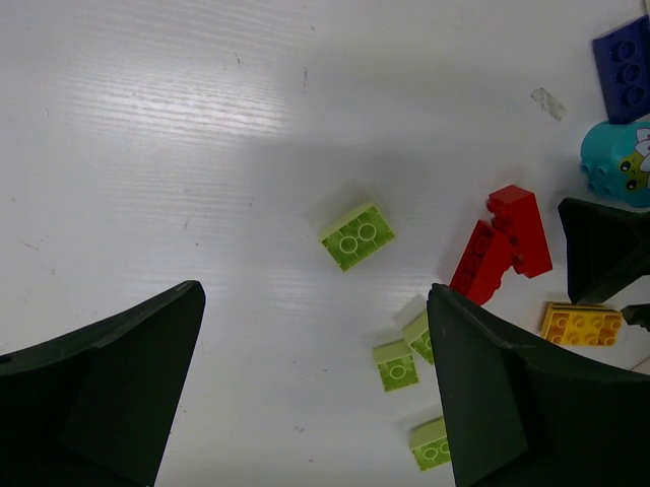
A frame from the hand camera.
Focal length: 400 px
1. If the orange-yellow brick at (594, 325) were knocked directly away from the lime green brick at (360, 232), would it slide toward the right or left edge of the picture?
right
2. When swapping the lime green brick at (360, 232) and the orange-yellow brick at (594, 325), which object travels toward the right of the frame: the orange-yellow brick at (594, 325) or the lime green brick at (360, 232)?
the lime green brick
